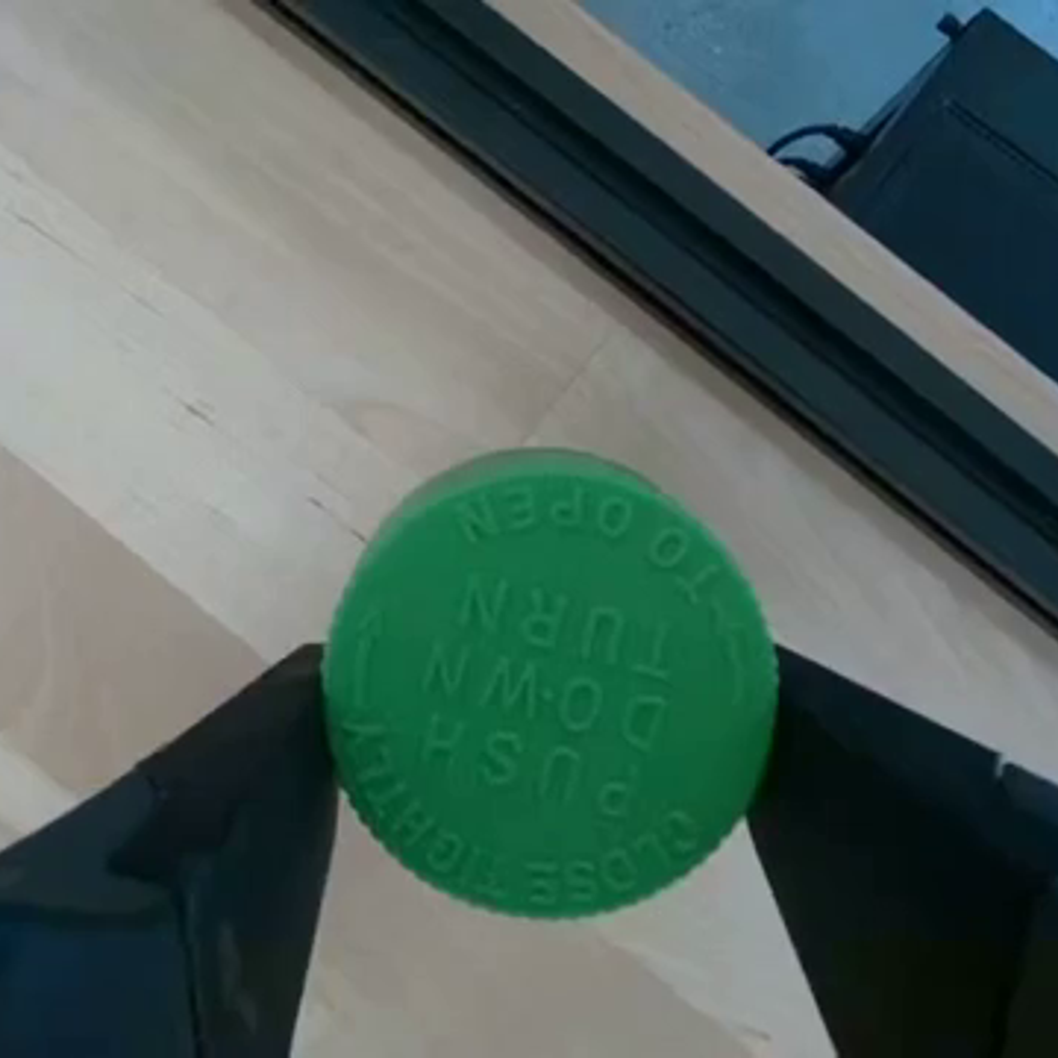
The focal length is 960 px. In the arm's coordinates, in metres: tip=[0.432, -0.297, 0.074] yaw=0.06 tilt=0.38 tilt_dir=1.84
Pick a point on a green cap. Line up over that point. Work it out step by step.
Green cap: at (365, 706)
Where the gripper would land: (543, 689)
Gap right in the image ≈ -0.017 m
Gap up in the image ≈ 0.001 m
Image right, in the arm's axes = (cos(yaw), sin(yaw)) = (cos(0.06), sin(0.06)) = (0.998, 0.060)
Image up, in the arm's axes = (-sin(yaw), cos(yaw)) = (-0.060, 0.998)
Move = gap right × image right + gap up × image up = -0.017 × (0.998, 0.060) + 0.001 × (-0.060, 0.998) = (-0.017, 0.000) m
New position = tip + move = (0.432, -0.297) + (-0.017, 0.000) = (0.415, -0.297) m
Distance to move = √((-0.017)² + 0.000²) = 0.017 m
Already lined up (within 0.02 m)? 0.017 < 0.02, so yes
